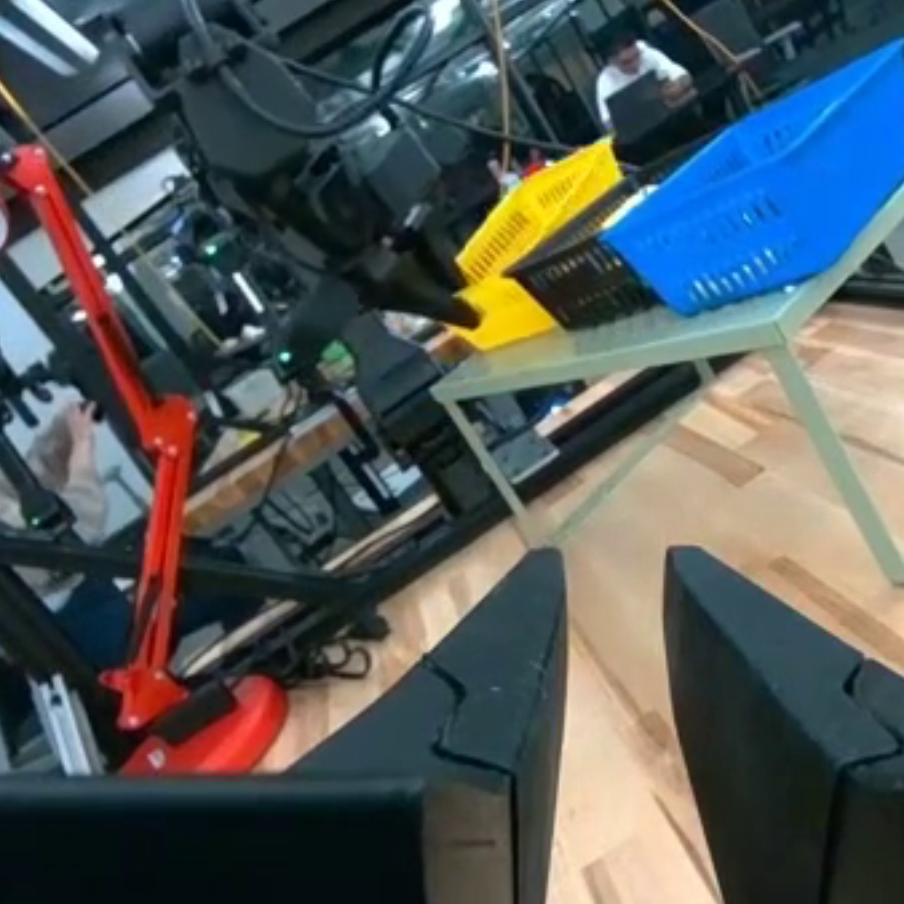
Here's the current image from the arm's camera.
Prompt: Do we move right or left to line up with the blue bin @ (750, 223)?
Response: Right

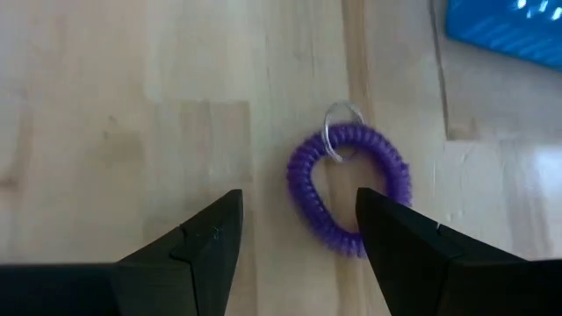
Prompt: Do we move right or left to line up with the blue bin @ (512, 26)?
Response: Right

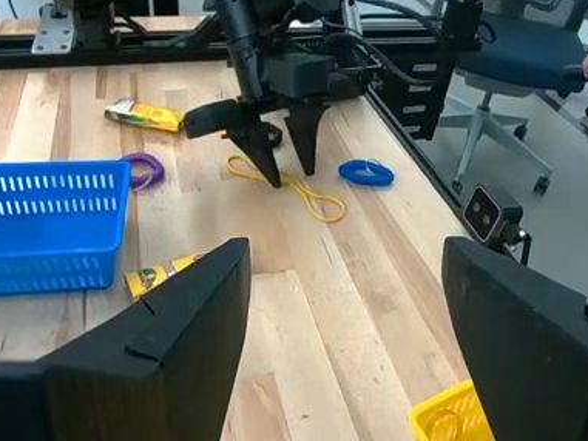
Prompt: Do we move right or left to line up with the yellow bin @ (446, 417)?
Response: Right

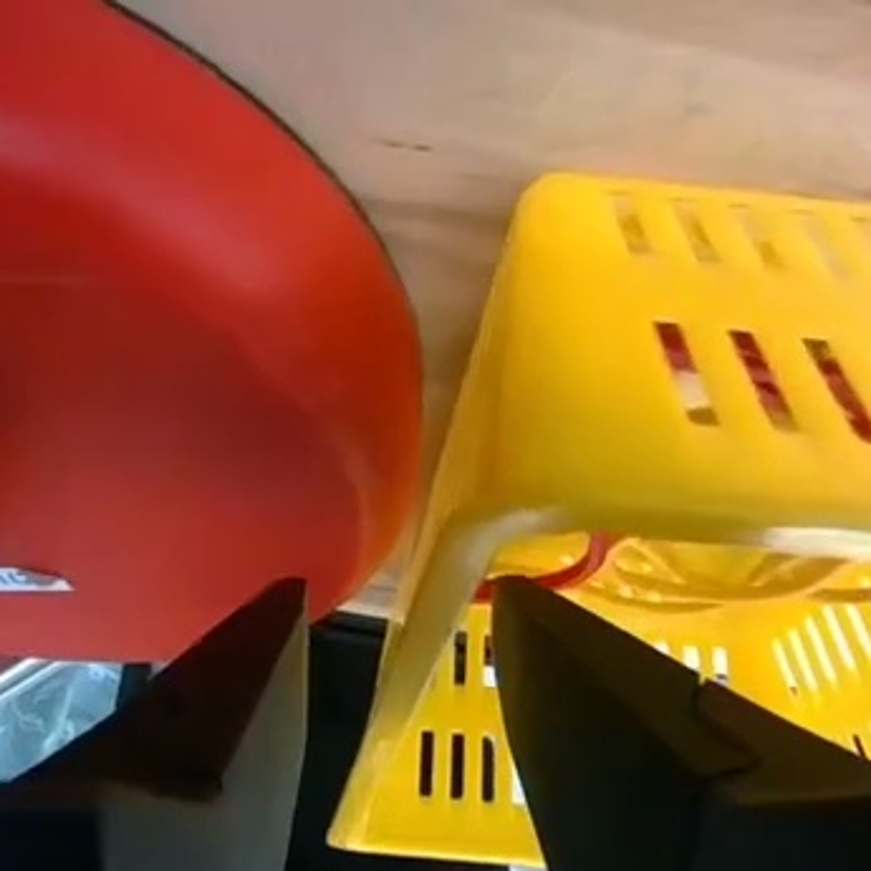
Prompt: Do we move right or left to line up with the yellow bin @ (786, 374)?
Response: Right

